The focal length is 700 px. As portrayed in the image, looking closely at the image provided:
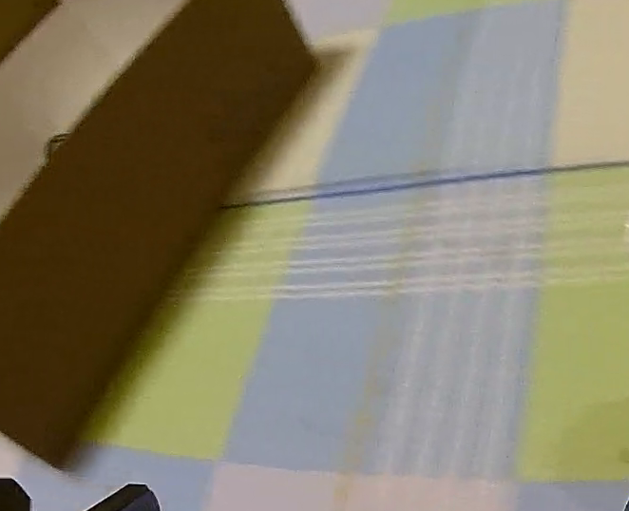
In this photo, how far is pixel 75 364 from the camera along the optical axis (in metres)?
0.382

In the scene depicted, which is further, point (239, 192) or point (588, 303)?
point (239, 192)

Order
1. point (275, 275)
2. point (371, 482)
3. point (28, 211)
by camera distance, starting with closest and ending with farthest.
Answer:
point (371, 482)
point (28, 211)
point (275, 275)

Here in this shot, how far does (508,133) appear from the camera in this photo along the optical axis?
15.57 inches

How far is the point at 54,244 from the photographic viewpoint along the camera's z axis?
0.363m

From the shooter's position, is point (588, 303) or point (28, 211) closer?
point (588, 303)

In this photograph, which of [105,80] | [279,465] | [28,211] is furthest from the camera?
[105,80]

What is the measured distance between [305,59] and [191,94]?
0.116 metres

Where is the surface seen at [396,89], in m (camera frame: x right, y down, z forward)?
(0.053, -0.111, 0.466)

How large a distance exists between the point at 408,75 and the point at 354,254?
0.155 m

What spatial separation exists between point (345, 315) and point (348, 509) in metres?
0.106

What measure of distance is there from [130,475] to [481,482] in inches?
7.33

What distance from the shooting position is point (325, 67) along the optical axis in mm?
524

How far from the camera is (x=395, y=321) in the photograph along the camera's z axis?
345mm

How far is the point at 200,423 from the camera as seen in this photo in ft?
1.168

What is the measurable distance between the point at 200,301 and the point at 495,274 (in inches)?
6.93

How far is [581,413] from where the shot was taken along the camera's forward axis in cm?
27.1

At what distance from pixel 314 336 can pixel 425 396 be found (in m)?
0.074

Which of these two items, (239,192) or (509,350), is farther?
(239,192)

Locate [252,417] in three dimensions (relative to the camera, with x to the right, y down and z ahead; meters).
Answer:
(-0.031, 0.079, 0.345)

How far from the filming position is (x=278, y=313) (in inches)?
15.07

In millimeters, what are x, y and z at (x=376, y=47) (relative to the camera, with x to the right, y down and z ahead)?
(43, -155, 511)

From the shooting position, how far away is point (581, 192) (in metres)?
0.346
